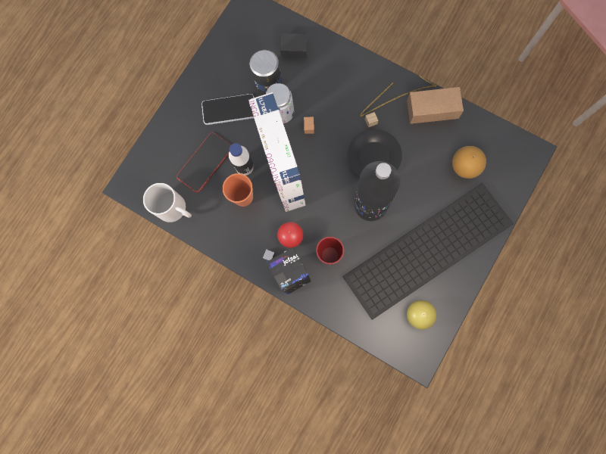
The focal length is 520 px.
Estimate the distance from the camera to the jar located at (282, 101). [meters]
1.29
The box located at (435, 105) — depth? [meters]
1.34
Quick one: depth of the mug located at (163, 201)? [meters]
1.38
Are the camera and the block located at (308, 125) separated by more than 1 meter? Reply YES or NO.
YES
Camera distance of the point at (492, 280)? [meters]
2.20
Which is nearer to us in this shot, the point at (297, 240) or the point at (295, 177)?
point at (295, 177)
The point at (462, 250) and the point at (73, 335): which is further from the camera?
point at (73, 335)
camera to the point at (371, 115) distance pls
[meters]
1.37
